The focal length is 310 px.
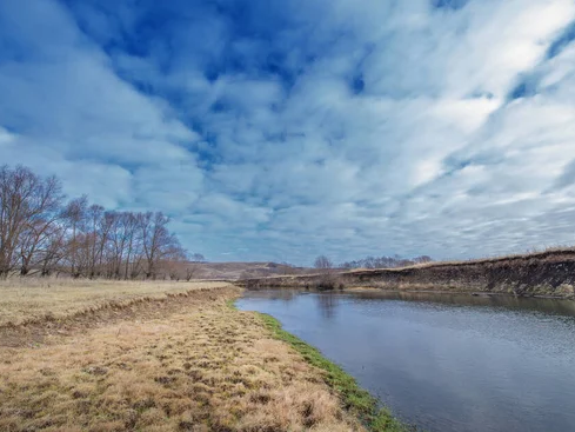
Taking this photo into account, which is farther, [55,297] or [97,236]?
[97,236]

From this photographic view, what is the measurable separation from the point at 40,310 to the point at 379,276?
59588 mm

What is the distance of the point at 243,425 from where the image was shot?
6007 millimetres

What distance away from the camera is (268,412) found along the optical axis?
6.67 metres

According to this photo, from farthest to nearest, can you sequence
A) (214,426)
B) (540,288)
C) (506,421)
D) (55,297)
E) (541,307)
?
1. (540,288)
2. (541,307)
3. (55,297)
4. (506,421)
5. (214,426)

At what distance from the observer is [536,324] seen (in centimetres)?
1930

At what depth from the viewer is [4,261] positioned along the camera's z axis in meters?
29.5

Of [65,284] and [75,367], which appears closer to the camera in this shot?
[75,367]

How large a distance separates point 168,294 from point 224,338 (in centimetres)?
1477

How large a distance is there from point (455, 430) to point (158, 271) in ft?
244

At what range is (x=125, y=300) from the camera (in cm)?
1945

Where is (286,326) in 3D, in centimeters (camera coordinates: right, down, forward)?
(-16, 775, 2151)

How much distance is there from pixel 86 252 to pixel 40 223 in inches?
791

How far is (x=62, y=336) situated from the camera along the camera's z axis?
11.9m

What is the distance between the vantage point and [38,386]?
6874 mm

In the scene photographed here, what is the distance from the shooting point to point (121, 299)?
1936cm

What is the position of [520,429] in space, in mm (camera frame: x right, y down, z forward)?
(5331, 4919, 7459)

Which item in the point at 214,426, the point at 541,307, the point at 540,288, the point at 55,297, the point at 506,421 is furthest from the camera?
the point at 540,288

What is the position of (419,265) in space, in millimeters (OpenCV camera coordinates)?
(23859, 9131, 58052)

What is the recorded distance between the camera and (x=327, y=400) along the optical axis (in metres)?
7.64

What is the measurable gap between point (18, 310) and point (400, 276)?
57.3 metres

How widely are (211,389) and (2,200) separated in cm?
3683

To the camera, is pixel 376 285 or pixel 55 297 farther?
pixel 376 285
